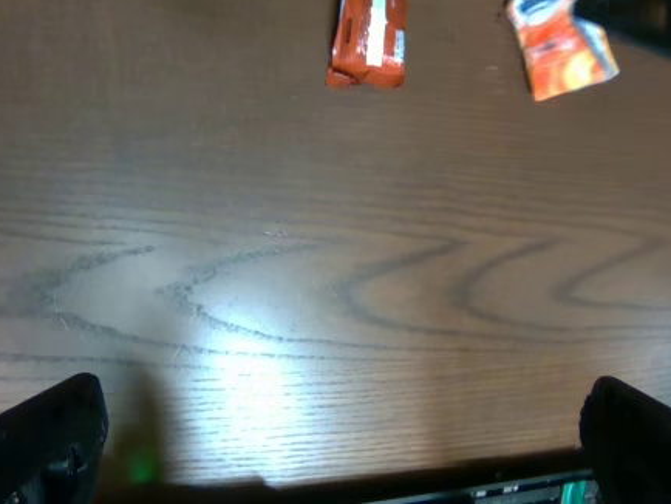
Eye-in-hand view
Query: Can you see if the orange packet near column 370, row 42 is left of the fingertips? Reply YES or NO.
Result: NO
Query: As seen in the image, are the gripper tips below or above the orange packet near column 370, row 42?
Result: In the image, the gripper tips are below the orange packet near column 370, row 42.
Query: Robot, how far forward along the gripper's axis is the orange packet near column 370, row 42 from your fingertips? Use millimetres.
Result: The fingertips would draw even with the orange packet near column 370, row 42 after a forward move of 255 millimetres.
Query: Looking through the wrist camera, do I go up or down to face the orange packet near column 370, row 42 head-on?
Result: To line up on the orange packet near column 370, row 42, the camera view shows the gripper should go up.
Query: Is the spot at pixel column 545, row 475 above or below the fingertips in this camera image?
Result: The spot at pixel column 545, row 475 appears below the fingertips in the camera image.
